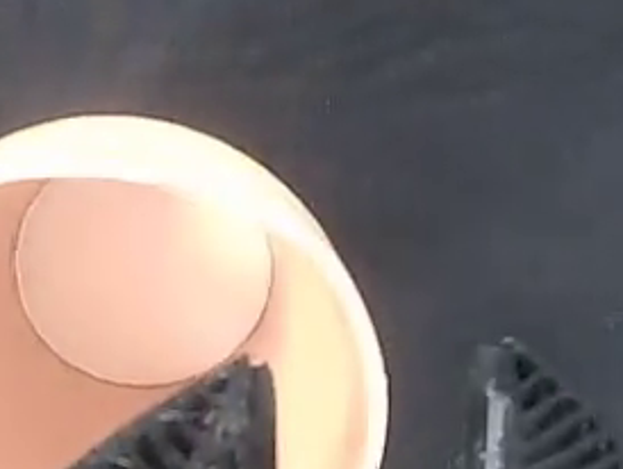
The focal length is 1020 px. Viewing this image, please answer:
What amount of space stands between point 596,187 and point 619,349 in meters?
0.042

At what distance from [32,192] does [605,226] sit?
13.5cm

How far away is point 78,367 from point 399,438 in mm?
80

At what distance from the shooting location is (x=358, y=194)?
241 millimetres

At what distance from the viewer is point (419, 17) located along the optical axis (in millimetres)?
234

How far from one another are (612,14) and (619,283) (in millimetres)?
65

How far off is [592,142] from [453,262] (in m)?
0.044

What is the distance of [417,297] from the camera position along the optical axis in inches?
9.75

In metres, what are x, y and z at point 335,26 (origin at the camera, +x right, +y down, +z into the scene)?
(0.005, -0.047, 0.233)

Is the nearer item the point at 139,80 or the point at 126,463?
the point at 126,463

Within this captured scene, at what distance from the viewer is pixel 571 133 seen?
9.54 inches

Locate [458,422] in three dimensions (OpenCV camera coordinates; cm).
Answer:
(3.7, 4.7, 25.5)

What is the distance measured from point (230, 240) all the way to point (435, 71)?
0.061 meters

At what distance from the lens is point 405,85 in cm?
23.7

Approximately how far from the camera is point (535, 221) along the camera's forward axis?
0.808ft

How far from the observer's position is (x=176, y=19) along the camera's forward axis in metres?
0.230

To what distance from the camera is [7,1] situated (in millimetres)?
227

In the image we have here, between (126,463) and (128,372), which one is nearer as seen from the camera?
(126,463)

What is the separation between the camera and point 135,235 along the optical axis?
0.777ft

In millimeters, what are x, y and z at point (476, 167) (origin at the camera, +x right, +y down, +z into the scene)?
(39, -16, 242)
